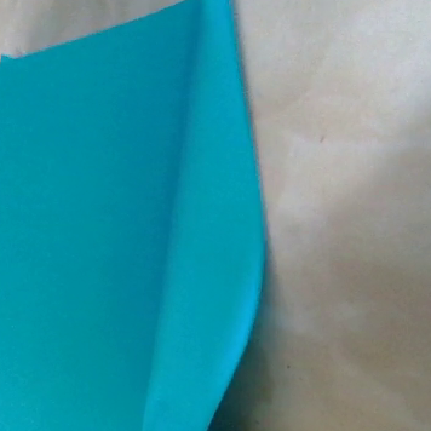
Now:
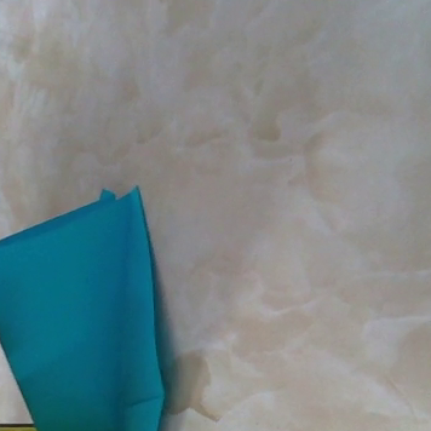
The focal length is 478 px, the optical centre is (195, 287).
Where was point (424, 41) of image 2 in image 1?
out of view
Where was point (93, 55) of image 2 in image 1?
out of view
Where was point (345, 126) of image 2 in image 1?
out of view
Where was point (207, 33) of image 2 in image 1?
out of view
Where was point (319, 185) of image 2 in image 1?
out of view
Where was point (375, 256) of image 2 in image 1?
out of view
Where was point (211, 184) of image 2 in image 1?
out of view
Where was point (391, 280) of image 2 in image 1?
out of view
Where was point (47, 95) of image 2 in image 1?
out of view
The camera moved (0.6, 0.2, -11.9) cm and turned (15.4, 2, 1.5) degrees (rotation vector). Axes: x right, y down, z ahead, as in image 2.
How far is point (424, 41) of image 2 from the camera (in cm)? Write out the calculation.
Match in image 1: out of view, so can't triangulate
Estimated depth ~ 13.2 cm
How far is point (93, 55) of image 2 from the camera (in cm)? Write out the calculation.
Match in image 1: out of view, so can't triangulate
Estimated depth ~ 26.3 cm
